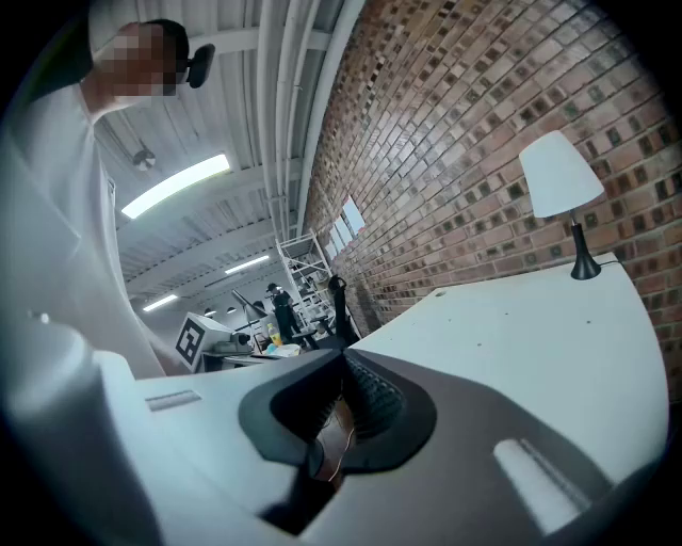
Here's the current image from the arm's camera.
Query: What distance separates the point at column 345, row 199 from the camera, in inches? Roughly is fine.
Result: roughly 54 in
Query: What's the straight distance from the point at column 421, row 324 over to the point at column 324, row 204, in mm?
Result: roughly 1720 mm
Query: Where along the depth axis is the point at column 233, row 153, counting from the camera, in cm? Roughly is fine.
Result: roughly 153 cm
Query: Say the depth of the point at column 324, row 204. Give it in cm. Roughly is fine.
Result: roughly 185 cm
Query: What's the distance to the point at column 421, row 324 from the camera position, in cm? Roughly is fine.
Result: roughly 54 cm
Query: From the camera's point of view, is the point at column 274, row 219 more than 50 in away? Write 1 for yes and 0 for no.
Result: 1
